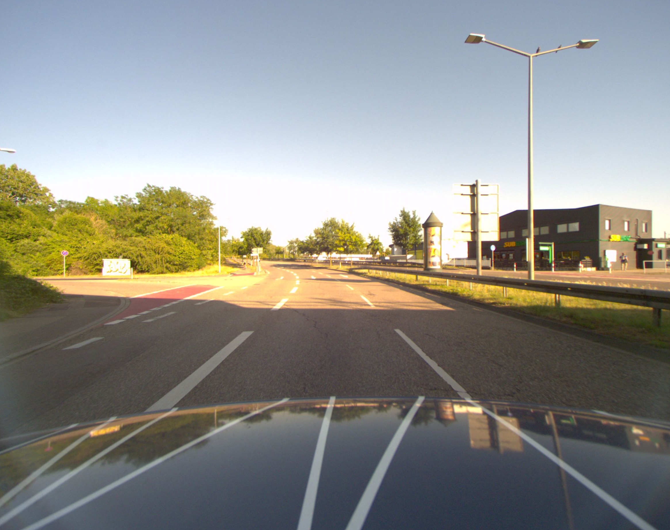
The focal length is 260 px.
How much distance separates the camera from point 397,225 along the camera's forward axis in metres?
46.6

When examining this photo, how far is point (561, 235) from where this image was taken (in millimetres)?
32815

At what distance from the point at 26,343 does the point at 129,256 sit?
33.0 metres

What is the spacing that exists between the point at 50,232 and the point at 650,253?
74976 mm

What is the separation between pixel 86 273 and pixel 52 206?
155 feet

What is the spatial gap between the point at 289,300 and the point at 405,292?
19.1 ft

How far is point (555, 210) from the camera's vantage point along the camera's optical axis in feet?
109

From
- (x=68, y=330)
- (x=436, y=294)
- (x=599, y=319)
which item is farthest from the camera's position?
(x=436, y=294)

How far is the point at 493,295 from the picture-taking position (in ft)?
29.9

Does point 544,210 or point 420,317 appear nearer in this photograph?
point 420,317

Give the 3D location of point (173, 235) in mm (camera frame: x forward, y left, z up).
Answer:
(42316, 26248, 4779)

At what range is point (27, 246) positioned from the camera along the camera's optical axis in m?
30.9

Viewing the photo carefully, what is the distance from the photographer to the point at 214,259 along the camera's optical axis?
52228 millimetres

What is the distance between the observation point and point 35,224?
36.3 meters

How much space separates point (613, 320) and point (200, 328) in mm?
9775

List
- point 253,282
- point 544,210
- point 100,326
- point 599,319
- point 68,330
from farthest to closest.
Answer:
point 544,210
point 253,282
point 100,326
point 68,330
point 599,319

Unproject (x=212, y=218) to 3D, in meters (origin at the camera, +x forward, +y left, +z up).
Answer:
(53.79, 25.12, 9.52)

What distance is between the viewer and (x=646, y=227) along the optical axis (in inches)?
1282

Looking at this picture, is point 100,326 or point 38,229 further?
point 38,229

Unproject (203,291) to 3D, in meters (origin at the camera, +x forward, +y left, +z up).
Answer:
(15.74, 7.96, -1.59)

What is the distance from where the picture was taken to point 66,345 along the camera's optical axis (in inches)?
227

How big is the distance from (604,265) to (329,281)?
3063 cm
